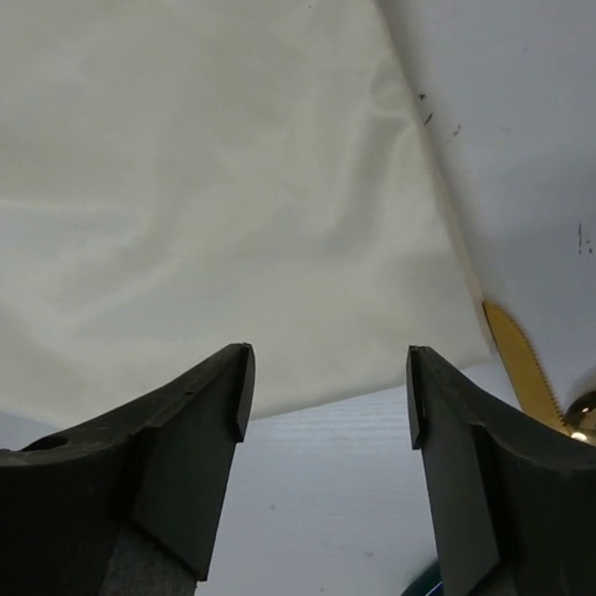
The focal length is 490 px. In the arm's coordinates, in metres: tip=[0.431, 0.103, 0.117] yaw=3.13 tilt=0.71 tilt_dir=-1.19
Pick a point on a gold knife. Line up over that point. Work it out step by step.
Gold knife: pixel (528, 378)
Going straight down, the gripper lands at: (397, 292)
Error right in the image ≈ 0.063 m
Error up in the image ≈ -0.039 m
Image right, in the arm's axes = (cos(yaw), sin(yaw)) = (cos(3.13), sin(3.13)) = (-1.000, 0.012)
Image up, in the arm's axes = (-sin(yaw), cos(yaw)) = (-0.012, -1.000)
Move = error right × image right + error up × image up = 0.063 × (-1.000, 0.012) + (-0.039) × (-0.012, -1.000) = (-0.063, 0.040) m
Target = tip + move = (0.431, 0.103) + (-0.063, 0.040) = (0.368, 0.143) m
Distance to move = √((-0.063)² + 0.040²) = 0.075 m
Lined up to begin with (within 0.02 m)? 0.075 ≥ 0.02, so no
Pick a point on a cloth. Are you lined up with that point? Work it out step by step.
Cloth: pixel (180, 179)
Going straight down, the gripper lands at: (397, 292)
Error right in the image ≈ -0.117 m
Error up in the image ≈ 0.054 m
Image right, in the arm's axes = (cos(yaw), sin(yaw)) = (cos(3.13), sin(3.13)) = (-1.000, 0.012)
Image up, in the arm's axes = (-sin(yaw), cos(yaw)) = (-0.012, -1.000)
Move = error right × image right + error up × image up = -0.117 × (-1.000, 0.012) + 0.054 × (-0.012, -1.000) = (0.116, -0.055) m
Target = tip + move = (0.431, 0.103) + (0.116, -0.055) = (0.547, 0.048) m
Distance to move = √(0.116² + (-0.055)²) = 0.128 m
Lined up (within 0.02 m)? 0.128 ≥ 0.02, so no
